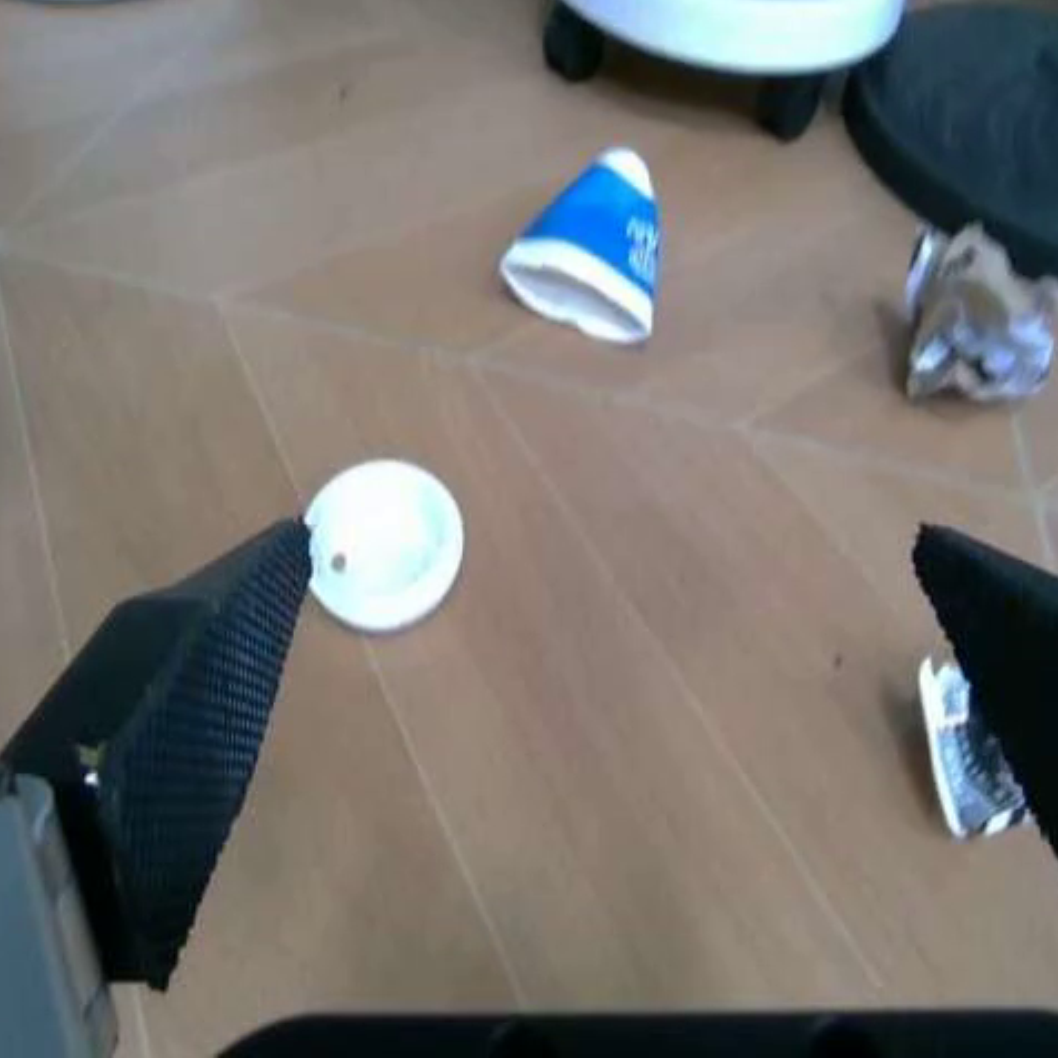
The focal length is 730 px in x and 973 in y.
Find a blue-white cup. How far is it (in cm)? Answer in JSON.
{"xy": [594, 245], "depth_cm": 54.2}
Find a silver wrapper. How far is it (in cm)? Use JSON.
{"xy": [967, 747], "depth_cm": 37.3}
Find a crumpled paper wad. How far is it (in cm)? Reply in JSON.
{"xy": [976, 323], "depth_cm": 49.0}
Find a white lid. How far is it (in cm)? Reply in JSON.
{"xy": [385, 550], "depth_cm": 43.8}
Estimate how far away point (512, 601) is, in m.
0.435
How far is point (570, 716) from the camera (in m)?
0.399
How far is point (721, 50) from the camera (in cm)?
66.4
